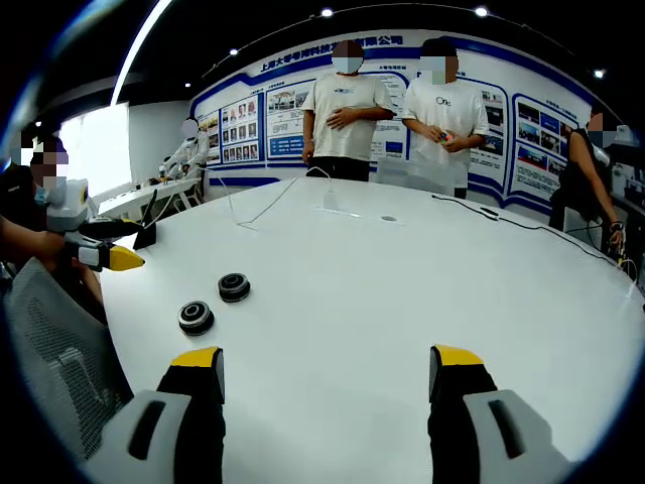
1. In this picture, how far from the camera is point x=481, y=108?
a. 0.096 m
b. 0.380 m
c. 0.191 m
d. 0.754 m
d
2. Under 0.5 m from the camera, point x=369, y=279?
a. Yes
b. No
a
